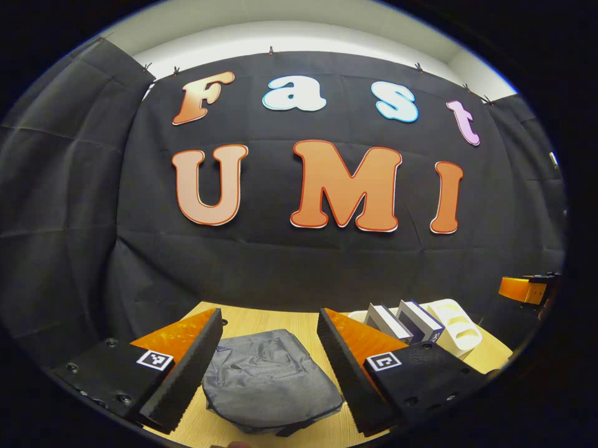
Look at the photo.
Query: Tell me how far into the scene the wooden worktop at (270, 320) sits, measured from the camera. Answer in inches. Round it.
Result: approx. 26in
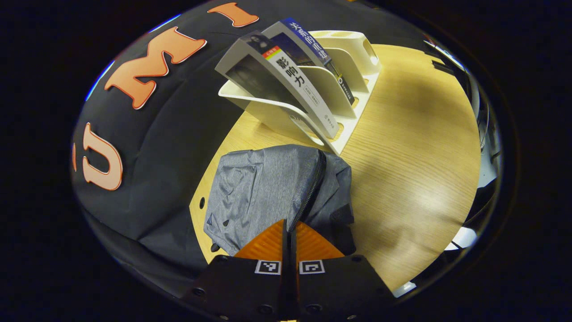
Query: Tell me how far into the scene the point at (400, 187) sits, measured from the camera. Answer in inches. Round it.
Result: approx. 7in
